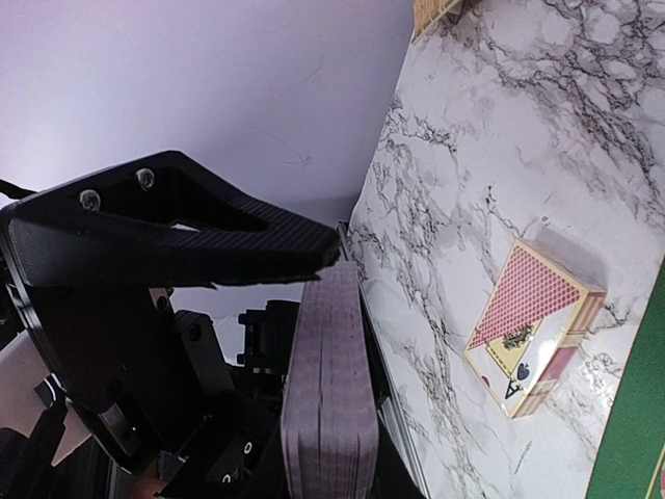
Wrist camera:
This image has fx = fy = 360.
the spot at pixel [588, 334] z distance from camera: 15.3 centimeters
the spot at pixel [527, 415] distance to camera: 17.9 centimeters
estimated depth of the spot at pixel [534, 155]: 20.6 centimeters
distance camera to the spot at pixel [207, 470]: 11.8 centimeters
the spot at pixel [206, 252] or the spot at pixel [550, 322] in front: The spot at pixel [206, 252]
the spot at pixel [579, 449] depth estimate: 13.9 centimeters
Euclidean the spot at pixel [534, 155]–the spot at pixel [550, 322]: 11.3 centimeters
